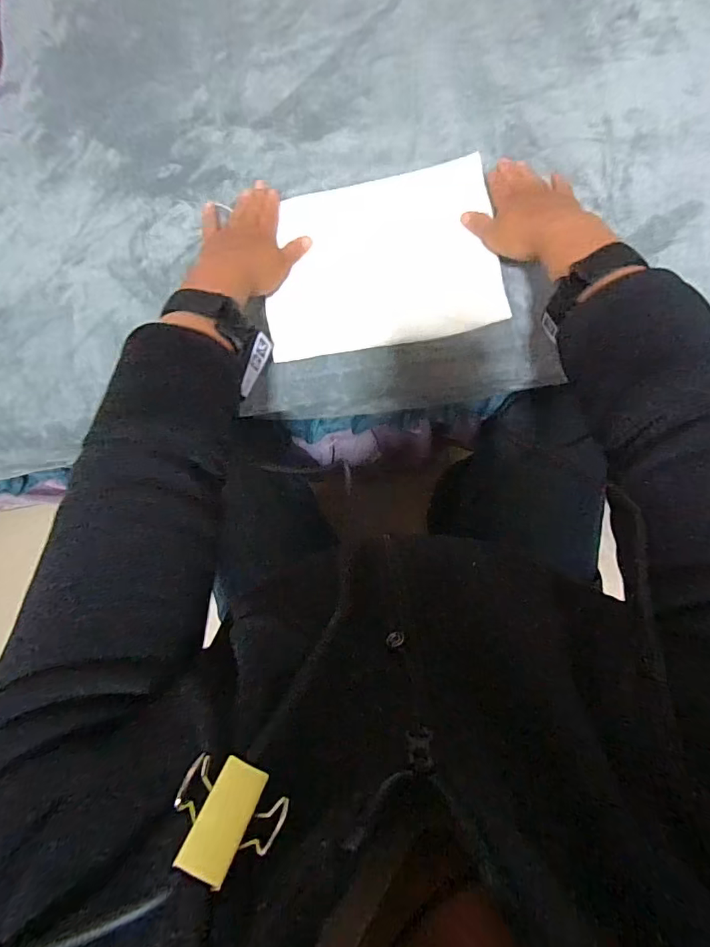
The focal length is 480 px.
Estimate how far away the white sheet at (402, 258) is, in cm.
48.5
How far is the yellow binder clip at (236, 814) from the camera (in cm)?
15.6
